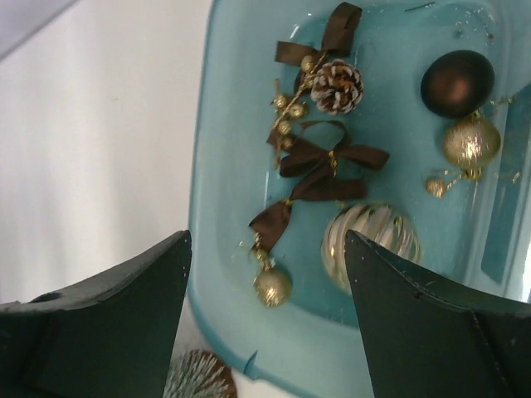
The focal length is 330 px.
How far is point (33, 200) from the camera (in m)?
0.600
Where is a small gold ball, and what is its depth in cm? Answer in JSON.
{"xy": [272, 285], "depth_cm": 32.9}
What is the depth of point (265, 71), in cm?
32.1
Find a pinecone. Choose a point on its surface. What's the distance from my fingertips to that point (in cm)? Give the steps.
Where the fingertips would meet: pixel (266, 237), depth ≈ 14.9 cm
Pinecone: pixel (336, 86), depth ≈ 27.2 cm
Forward = object depth − fingertip depth = 27.2 − 14.9 = 12.3 cm
Right of the fingertips ≈ 5.8 cm
Down from the fingertips ≈ -11.3 cm
Distance = √(forward² + right² + down²) = √(12.3² + 5.8² + (-11.3)²) = 17.7 cm
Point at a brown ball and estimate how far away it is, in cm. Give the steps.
Position in the image: (457, 81)
Edges: (434, 61), (480, 106)
Apparent span = √((480 − 434)² + (106 − 61)²) = 64 px
Real span ≈ 4.6 cm
Distance from the camera = focal length × real span ÷ apparent span = 330 × 4.6 ÷ 64 = 23.7 cm
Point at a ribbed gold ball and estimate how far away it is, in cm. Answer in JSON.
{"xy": [378, 222], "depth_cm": 24.3}
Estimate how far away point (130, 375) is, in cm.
8.6
